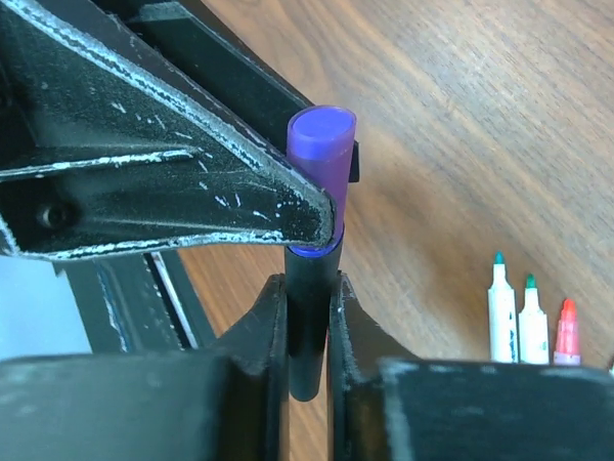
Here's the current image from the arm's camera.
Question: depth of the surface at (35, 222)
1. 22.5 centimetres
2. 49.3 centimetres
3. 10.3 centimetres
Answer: 3.

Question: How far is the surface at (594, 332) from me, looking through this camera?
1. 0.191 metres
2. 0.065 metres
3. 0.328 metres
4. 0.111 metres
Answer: 1.

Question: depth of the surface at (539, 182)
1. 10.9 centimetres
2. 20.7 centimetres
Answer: 2.

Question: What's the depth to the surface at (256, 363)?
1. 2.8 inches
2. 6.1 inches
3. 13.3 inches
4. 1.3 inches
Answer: 1.

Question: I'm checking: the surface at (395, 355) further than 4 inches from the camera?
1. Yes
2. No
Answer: 2.

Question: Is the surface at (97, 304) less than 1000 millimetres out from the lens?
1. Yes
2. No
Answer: 1.

